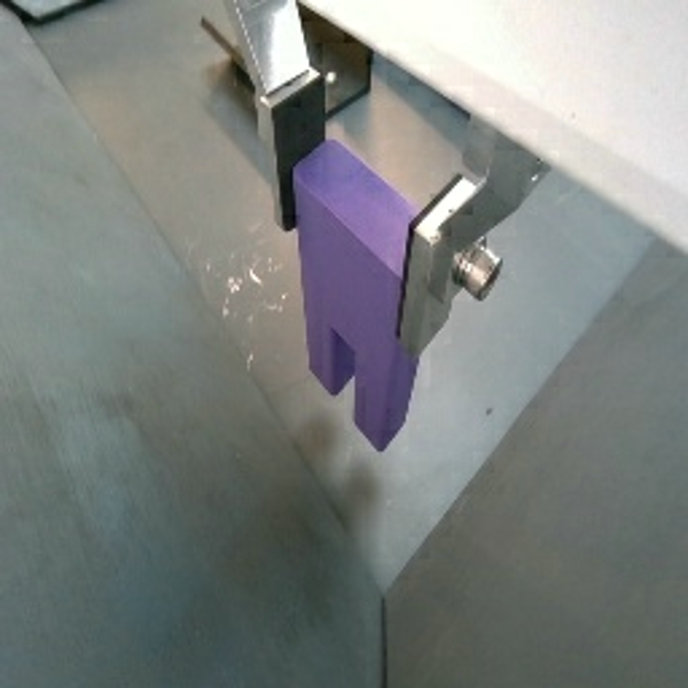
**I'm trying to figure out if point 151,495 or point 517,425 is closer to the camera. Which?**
Point 151,495 is closer to the camera.

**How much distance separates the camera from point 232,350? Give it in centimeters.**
Close to 25.9 cm.

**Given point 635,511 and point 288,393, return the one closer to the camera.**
Point 635,511 is nearer the lens.

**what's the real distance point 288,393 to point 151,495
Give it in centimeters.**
They're about 11.3 cm apart.

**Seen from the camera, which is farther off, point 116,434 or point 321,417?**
I'd go with point 321,417.

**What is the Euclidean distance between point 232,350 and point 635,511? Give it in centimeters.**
Approximately 21.1 cm.

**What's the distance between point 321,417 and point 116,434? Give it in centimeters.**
Best guess: 12.0 cm.

